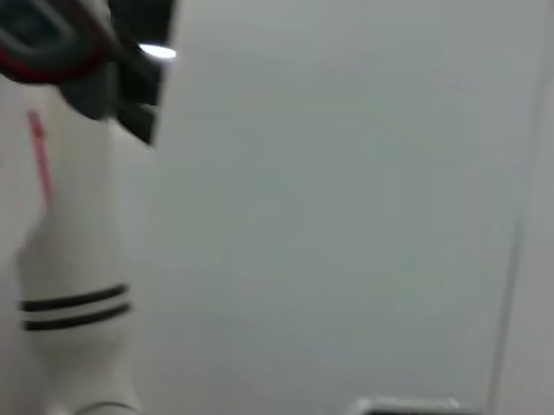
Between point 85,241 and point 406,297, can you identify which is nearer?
point 85,241

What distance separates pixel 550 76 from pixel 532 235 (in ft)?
0.54

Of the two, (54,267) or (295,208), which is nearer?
(54,267)

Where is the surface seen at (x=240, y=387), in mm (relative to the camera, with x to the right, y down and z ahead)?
(-37, 184, 797)

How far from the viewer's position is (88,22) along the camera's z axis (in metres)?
0.32

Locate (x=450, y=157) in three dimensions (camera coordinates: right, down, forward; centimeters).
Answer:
(17.9, -5.1, 79.9)

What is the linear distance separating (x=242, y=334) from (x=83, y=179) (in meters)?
0.37

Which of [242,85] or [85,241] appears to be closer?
[85,241]

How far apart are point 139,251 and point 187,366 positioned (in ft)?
0.42

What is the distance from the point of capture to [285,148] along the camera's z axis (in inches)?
32.20

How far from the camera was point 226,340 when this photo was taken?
804 millimetres

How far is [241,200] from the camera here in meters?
0.82

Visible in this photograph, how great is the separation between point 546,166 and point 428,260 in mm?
155

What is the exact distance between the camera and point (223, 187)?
821 millimetres

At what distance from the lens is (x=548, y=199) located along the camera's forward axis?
0.78 meters

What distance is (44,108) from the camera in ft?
1.39

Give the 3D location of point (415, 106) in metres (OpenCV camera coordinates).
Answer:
(0.144, -0.106, 0.809)

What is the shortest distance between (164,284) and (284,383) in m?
0.16

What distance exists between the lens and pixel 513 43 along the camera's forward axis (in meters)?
0.81

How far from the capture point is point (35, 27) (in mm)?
305

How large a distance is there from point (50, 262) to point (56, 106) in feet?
0.33
